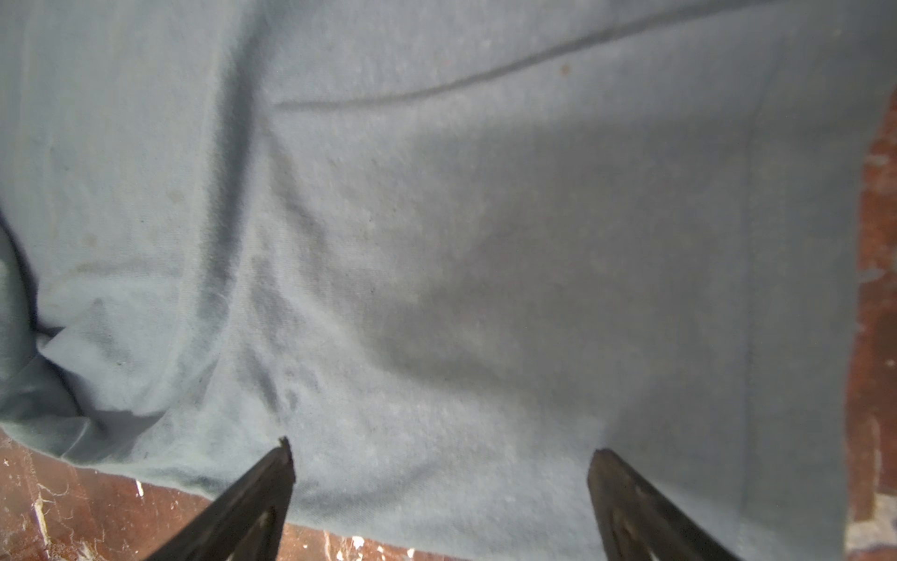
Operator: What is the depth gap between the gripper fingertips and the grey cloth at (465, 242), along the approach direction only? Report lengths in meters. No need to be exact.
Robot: 0.04 meters
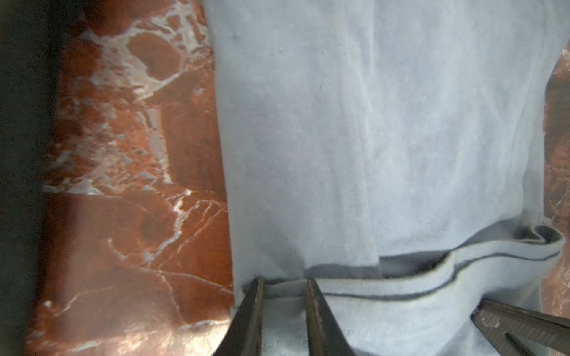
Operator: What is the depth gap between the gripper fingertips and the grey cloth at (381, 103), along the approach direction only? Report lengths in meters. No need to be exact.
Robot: 0.04 meters
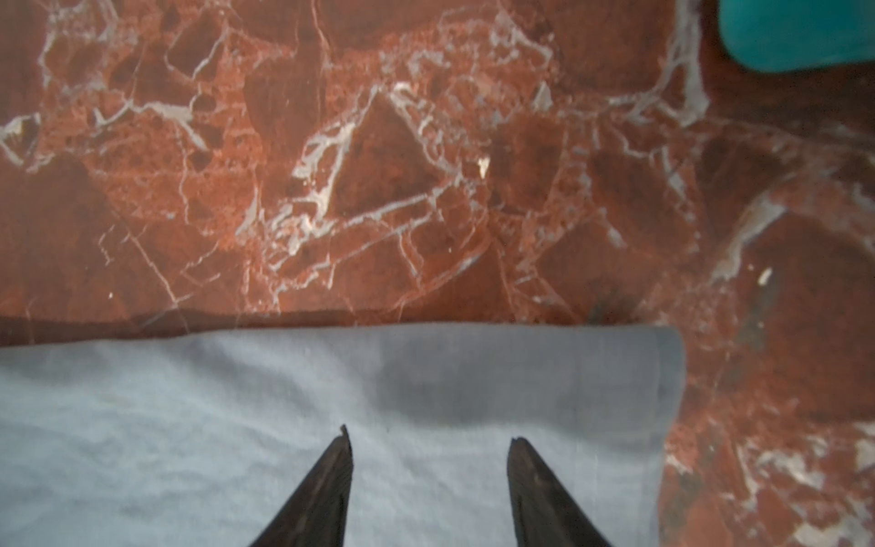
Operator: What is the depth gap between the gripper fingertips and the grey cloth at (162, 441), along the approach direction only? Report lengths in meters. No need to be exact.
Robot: 0.03 meters
